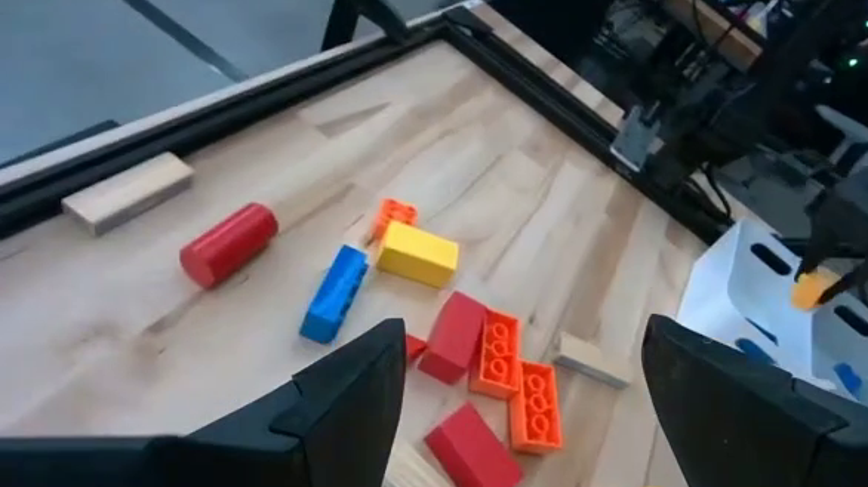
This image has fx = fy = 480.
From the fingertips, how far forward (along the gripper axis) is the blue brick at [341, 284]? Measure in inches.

8.2 in.

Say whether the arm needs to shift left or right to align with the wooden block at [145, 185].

Left.

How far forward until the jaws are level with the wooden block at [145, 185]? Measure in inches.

8.8 in.

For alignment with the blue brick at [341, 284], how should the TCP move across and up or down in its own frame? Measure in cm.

Left: 10.5 cm, down: 7.4 cm.

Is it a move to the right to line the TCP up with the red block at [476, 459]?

No.

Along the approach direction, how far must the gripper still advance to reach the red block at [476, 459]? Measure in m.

0.146 m.

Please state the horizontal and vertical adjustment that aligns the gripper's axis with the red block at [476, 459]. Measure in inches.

Left: 0.5 in, down: 6.6 in.

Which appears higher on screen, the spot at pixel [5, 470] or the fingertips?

The fingertips.

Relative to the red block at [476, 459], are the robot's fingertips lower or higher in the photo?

Higher.

